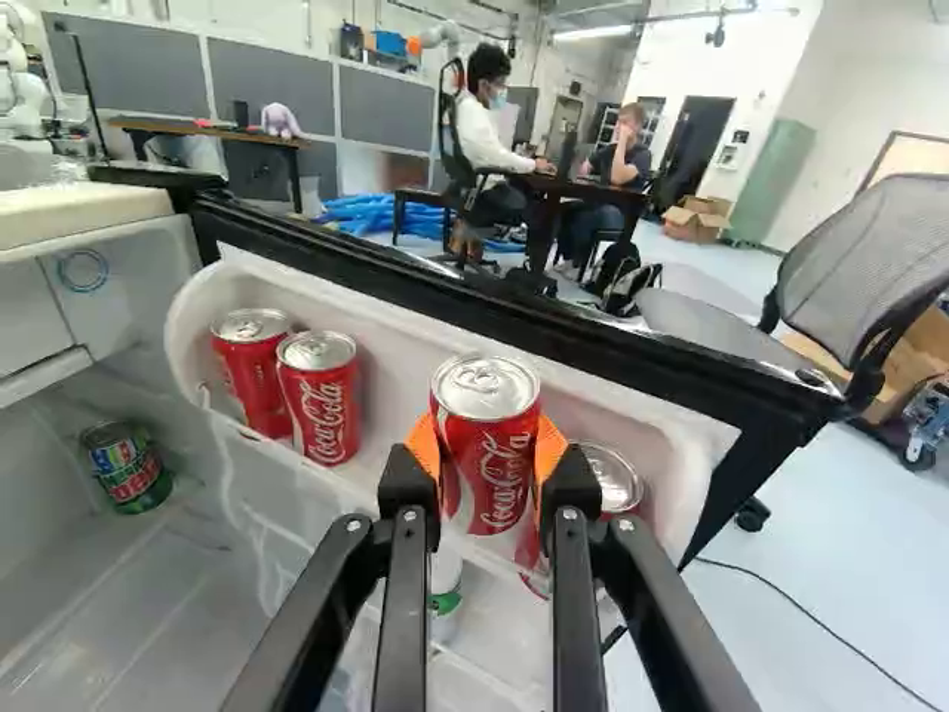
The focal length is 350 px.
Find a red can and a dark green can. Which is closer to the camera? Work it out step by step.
Red can: at (318, 370), depth ≈ 24.2 cm
Dark green can: at (134, 475), depth ≈ 41.6 cm
Depths: 24.2 < 41.6
Closer to the camera: red can
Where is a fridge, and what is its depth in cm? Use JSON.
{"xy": [137, 611], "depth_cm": 43.8}
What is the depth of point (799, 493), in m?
1.308
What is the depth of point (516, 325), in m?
0.217
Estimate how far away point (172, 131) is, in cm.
208.2
